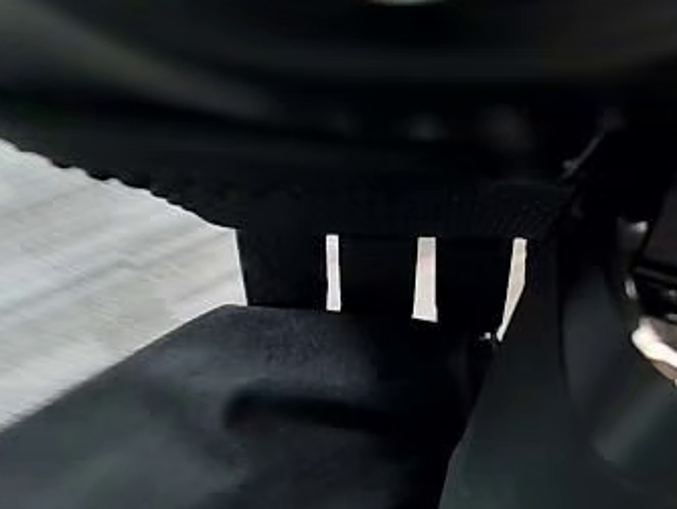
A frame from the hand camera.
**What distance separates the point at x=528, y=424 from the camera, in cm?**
Roughly 5.4 centimeters

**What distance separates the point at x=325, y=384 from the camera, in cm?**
Roughly 9.6 centimeters

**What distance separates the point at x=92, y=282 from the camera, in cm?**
Roughly 64.6 centimeters

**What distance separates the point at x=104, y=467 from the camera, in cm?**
Roughly 9.7 centimeters

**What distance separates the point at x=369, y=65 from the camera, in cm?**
Roughly 4.6 centimeters

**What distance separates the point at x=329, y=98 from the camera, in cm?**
Roughly 4.8 centimeters

